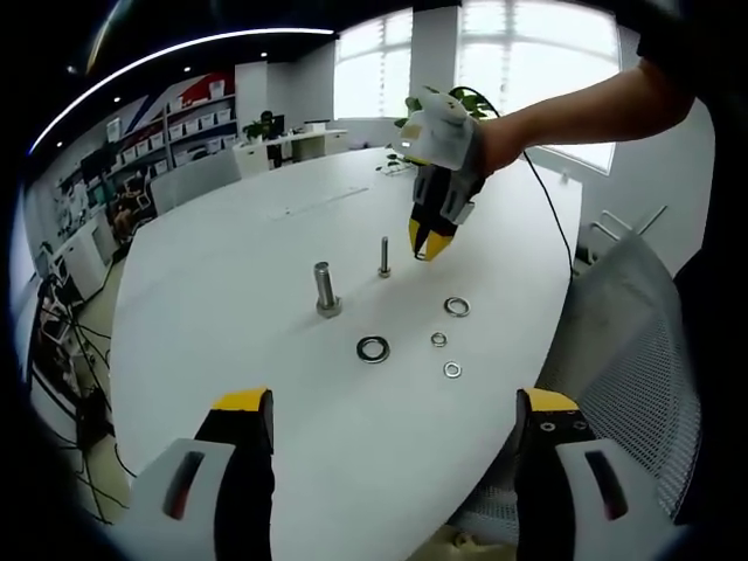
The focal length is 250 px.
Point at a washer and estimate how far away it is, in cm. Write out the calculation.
Pixel: (365, 341)
Endpoints: (357, 349), (389, 349)
Size in the image = 389 − 357 = 32 px
Physical size ≈ 3.5 cm
Distance from the camera = focal length × physical size ÷ size in the image = 250 × 3.5 ÷ 32 = 27.3 cm
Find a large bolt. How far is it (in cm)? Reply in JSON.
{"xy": [329, 303], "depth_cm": 28.4}
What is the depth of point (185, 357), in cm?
22.1
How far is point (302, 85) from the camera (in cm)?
320.5
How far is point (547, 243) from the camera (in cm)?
47.7
